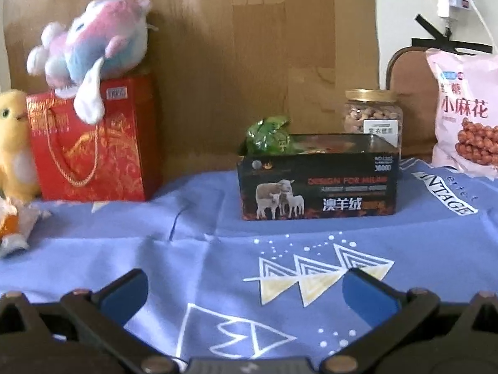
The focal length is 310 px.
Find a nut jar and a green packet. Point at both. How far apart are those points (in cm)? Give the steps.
Nut jar: at (373, 117), depth ≈ 45.8 cm
Green packet: at (268, 135), depth ≈ 45.4 cm
Difference across the image ≈ 17.4 cm
Depth difference = 45.8 − 45.4 = 0.4 cm
Distance = √(difference across the image² + depth difference²) = √(17.4² + 0.4²) = 17.4 cm
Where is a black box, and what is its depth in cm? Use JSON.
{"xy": [319, 187], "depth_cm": 36.7}
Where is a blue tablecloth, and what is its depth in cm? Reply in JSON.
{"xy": [450, 267], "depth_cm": 26.1}
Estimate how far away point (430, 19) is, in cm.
45.7
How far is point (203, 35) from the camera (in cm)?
48.0
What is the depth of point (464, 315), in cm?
6.9
